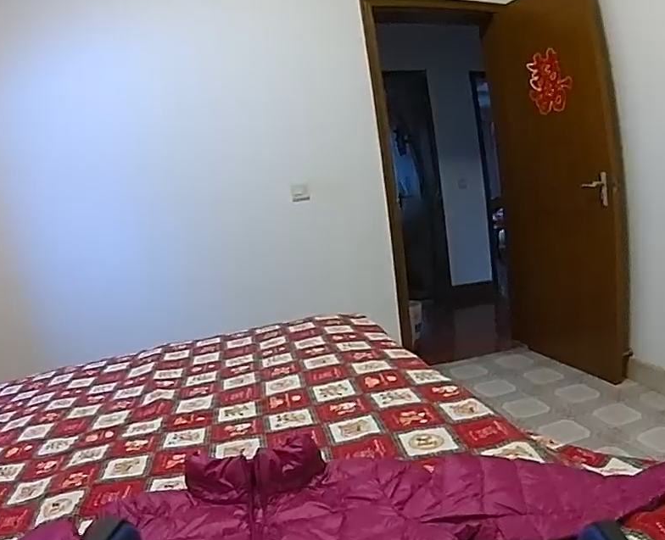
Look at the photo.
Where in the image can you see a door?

x=558, y=170

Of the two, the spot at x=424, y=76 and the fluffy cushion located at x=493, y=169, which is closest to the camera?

I can't find the fluffy cushion in this picture.

